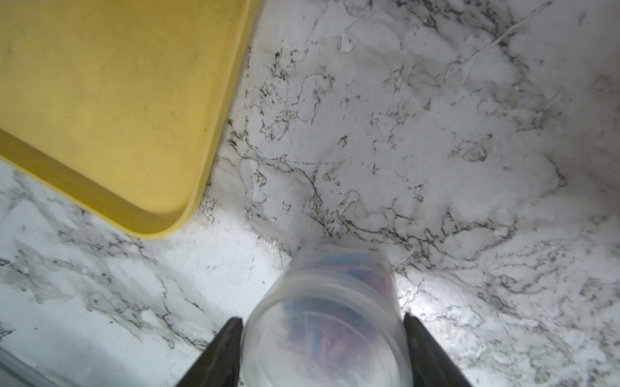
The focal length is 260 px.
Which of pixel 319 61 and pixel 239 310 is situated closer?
pixel 319 61

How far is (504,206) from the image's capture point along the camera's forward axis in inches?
4.59

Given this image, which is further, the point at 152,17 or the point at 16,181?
the point at 16,181

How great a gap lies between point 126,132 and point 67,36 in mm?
60

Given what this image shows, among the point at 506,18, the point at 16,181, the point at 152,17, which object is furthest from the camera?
the point at 16,181

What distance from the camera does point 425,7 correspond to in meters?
0.112

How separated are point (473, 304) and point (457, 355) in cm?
2.7

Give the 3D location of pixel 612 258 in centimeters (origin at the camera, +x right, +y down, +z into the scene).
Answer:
(13.4, 2.7, 10.9)

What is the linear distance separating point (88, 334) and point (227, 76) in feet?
0.633

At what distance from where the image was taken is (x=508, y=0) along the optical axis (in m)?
0.104

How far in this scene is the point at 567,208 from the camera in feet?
0.362

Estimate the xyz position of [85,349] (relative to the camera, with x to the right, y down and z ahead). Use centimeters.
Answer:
(-15.6, 10.1, 19.4)

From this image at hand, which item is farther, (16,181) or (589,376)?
(16,181)

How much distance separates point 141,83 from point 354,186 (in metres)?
0.127

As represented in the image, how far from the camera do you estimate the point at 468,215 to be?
0.396 ft

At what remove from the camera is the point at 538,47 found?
0.104 metres

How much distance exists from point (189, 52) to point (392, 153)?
11.5 centimetres

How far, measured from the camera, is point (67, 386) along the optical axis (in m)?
0.203

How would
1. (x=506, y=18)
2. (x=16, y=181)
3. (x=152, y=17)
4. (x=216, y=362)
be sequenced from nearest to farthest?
(x=216, y=362), (x=506, y=18), (x=152, y=17), (x=16, y=181)

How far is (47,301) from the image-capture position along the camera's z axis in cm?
19.6

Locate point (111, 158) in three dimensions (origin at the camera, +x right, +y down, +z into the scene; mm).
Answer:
(-117, -20, 161)

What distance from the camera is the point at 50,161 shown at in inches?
6.65

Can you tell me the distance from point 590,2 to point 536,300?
122 mm
